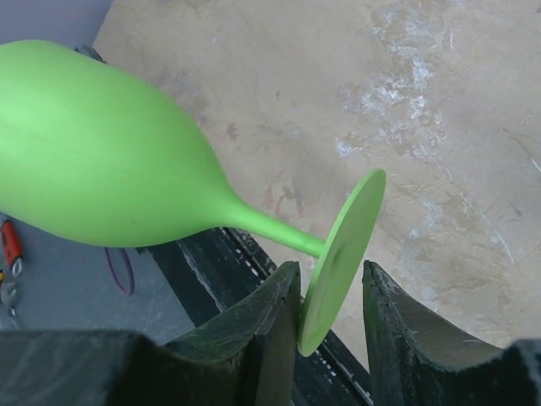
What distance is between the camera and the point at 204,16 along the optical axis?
579mm

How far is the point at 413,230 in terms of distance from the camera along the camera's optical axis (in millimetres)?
354

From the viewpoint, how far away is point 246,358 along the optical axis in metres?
0.07

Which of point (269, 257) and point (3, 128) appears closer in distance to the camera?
point (3, 128)

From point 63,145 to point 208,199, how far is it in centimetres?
5.5

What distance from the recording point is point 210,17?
57.1 centimetres

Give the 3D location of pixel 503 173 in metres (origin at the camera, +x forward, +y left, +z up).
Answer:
(0.309, -0.183, 0.023)

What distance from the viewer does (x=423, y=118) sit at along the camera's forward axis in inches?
14.11

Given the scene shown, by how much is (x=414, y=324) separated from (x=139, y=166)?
12.1 cm

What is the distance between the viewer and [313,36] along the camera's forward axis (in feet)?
1.48

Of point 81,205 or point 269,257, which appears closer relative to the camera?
point 81,205

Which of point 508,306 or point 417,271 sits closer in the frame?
point 508,306

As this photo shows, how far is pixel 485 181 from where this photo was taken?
318 mm

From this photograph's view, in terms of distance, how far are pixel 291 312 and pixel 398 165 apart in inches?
11.19

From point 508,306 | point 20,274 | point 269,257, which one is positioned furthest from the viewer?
point 20,274

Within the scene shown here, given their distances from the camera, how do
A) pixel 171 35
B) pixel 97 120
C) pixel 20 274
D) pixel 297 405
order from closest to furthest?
1. pixel 97 120
2. pixel 297 405
3. pixel 171 35
4. pixel 20 274

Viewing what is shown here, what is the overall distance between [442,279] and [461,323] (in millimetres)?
37

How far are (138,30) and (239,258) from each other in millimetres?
415

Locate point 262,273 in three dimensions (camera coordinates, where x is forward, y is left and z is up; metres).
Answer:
(0.467, 0.007, -0.076)

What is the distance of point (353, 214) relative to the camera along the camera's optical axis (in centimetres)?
15.1

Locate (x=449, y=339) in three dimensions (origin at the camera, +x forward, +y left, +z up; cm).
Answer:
(7.4, -3.3, -2.5)

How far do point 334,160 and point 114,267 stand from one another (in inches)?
15.36

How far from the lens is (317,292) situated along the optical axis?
0.464 ft
